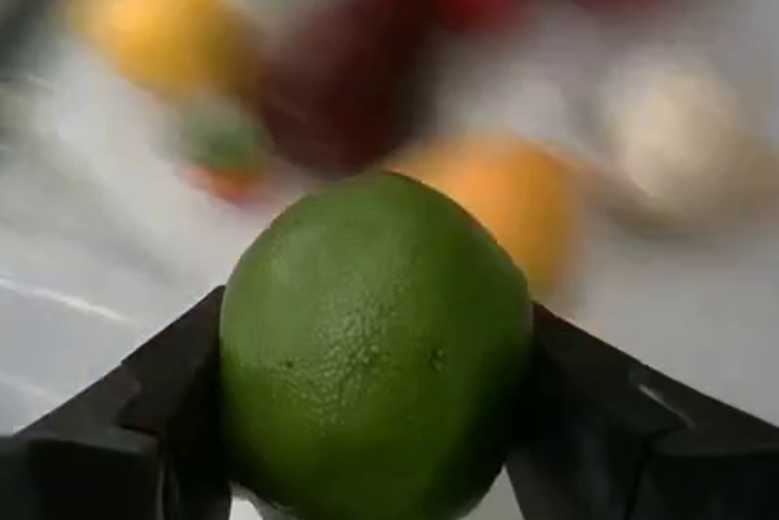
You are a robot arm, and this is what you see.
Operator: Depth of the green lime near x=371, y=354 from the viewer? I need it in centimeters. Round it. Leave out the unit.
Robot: 7
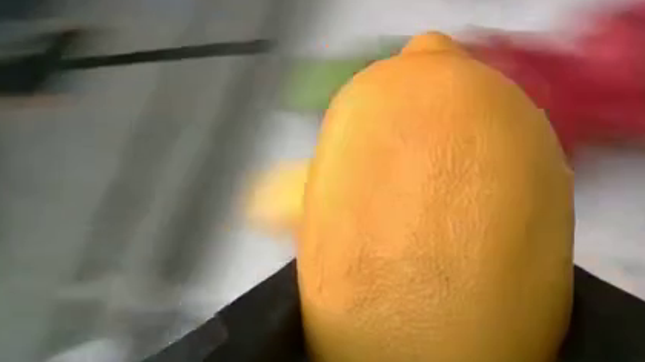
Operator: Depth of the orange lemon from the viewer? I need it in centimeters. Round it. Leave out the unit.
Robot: 7
